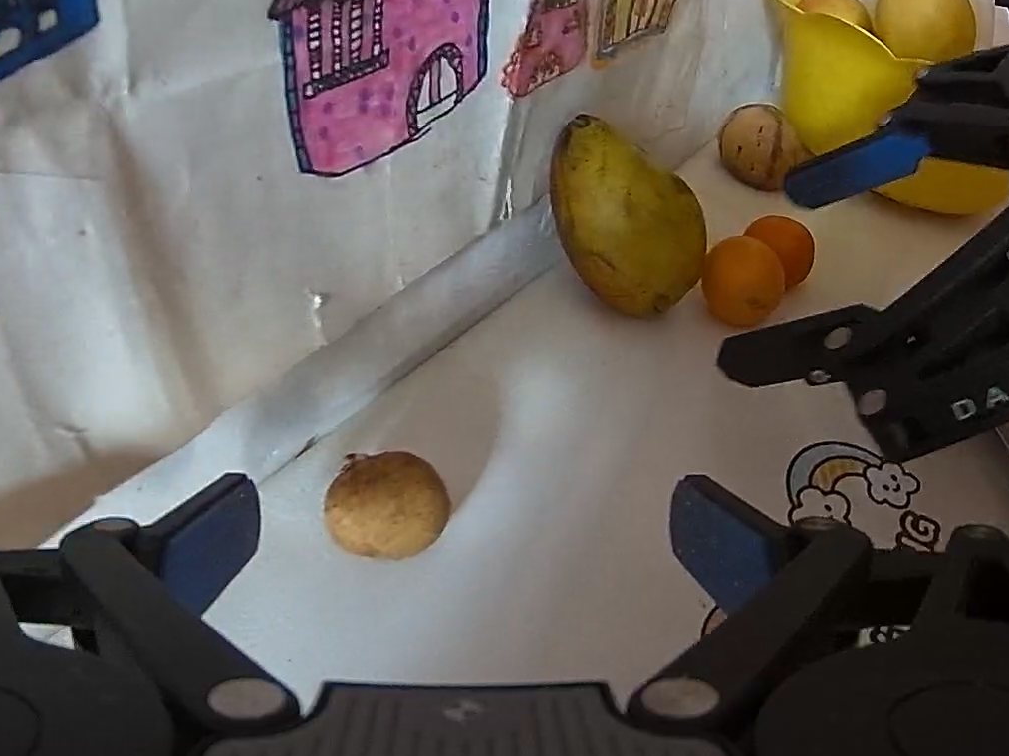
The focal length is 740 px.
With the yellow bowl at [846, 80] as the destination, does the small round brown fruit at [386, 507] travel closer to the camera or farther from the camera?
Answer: farther
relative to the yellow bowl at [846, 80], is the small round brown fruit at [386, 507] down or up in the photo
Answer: down
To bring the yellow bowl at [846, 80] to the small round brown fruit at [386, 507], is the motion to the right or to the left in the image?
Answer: left
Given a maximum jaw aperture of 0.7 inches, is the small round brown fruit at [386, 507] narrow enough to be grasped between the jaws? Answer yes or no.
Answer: no
